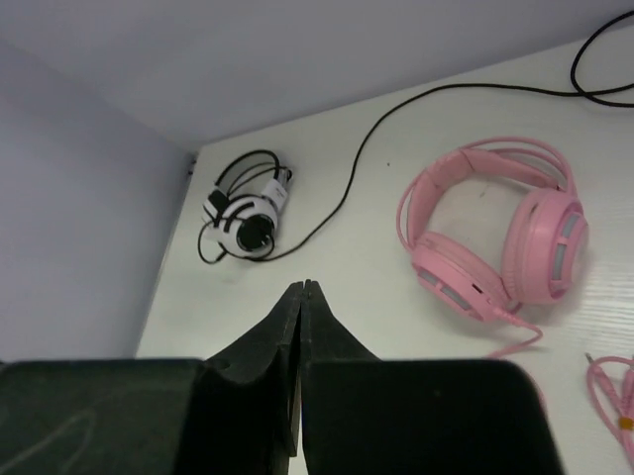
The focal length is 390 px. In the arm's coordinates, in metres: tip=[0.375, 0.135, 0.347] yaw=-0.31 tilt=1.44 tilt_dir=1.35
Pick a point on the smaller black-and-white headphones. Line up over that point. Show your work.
Smaller black-and-white headphones: pixel (243, 223)
Where the gripper would land: (512, 396)
Offset right in the image ~ -0.290 m
Offset up in the image ~ 0.261 m
Image right, in the arm's axes = (cos(yaw), sin(yaw)) = (cos(-0.31), sin(-0.31)) = (0.952, -0.305)
Image up, in the arm's axes = (-sin(yaw), cos(yaw)) = (0.305, 0.952)
Move = offset right * image right + offset up * image up = -0.290 * (0.952, -0.305) + 0.261 * (0.305, 0.952) = (-0.196, 0.337) m
Target = tip + move = (0.375, 0.135) + (-0.196, 0.337) = (0.179, 0.472) m
Length of the move = sqrt((-0.196)**2 + 0.337**2) = 0.390 m
Already lined up (within 0.02 m)? 0.390 >= 0.02, so no
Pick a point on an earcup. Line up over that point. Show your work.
Earcup: pixel (450, 269)
Where the gripper would land: (512, 396)
Offset right in the image ~ -0.004 m
Offset up in the image ~ 0.094 m
Image right, in the arm's axes = (cos(yaw), sin(yaw)) = (cos(-0.31), sin(-0.31)) = (0.952, -0.305)
Image up, in the arm's axes = (-sin(yaw), cos(yaw)) = (0.305, 0.952)
Move = offset right * image right + offset up * image up = -0.004 * (0.952, -0.305) + 0.094 * (0.305, 0.952) = (0.025, 0.091) m
Target = tip + move = (0.375, 0.135) + (0.025, 0.091) = (0.400, 0.226) m
Length of the move = sqrt(0.025**2 + 0.091**2) = 0.094 m
Already lined up (within 0.02 m)? 0.094 >= 0.02, so no
